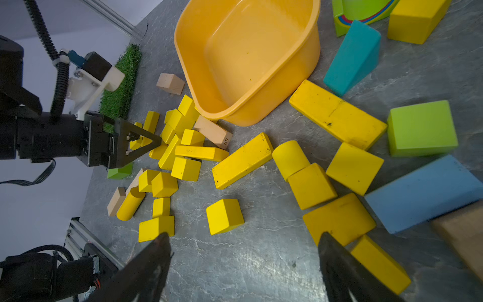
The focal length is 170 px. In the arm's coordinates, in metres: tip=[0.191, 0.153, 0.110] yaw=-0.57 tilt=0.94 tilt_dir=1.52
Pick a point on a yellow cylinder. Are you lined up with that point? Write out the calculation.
Yellow cylinder: at (290, 159)
Going straight down, the gripper lands at: (298, 227)
Gap right in the picture ≈ 0.007 m (measured in the arm's xy plane; from this camera angle, the point appears left of the landing spot)
Gap up in the picture ≈ 0.059 m
Picture right, in the arm's axes = (cos(yaw), sin(yaw)) = (cos(-0.57), sin(-0.57)) = (0.842, -0.540)
Picture up, in the arm's axes = (-sin(yaw), cos(yaw)) = (0.540, 0.842)
Move = gap right × picture right + gap up × picture up = 0.007 × (0.842, -0.540) + 0.059 × (0.540, 0.842) = (0.038, 0.046) m
Goal = tip + move = (0.191, 0.153) + (0.038, 0.046) = (0.229, 0.199) m
Length of the move = √(0.038² + 0.046²) = 0.060 m
Lined up (within 0.02 m)? 0.060 ≥ 0.02, so no
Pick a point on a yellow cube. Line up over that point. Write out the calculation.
Yellow cube: at (224, 212)
Going straight down, the gripper lands at: (298, 227)
Gap right in the picture ≈ -0.074 m
Gap up in the picture ≈ 0.012 m
Picture right, in the arm's axes = (cos(yaw), sin(yaw)) = (cos(-0.57), sin(-0.57)) = (0.842, -0.540)
Picture up, in the arm's axes = (-sin(yaw), cos(yaw)) = (0.540, 0.842)
Move = gap right × picture right + gap up × picture up = -0.074 × (0.842, -0.540) + 0.012 × (0.540, 0.842) = (-0.056, 0.050) m
Goal = tip + move = (0.191, 0.153) + (-0.056, 0.050) = (0.135, 0.203) m
Length of the move = √((-0.056)² + 0.050²) = 0.075 m
Lined up to begin with (within 0.02 m)? 0.075 ≥ 0.02, so no
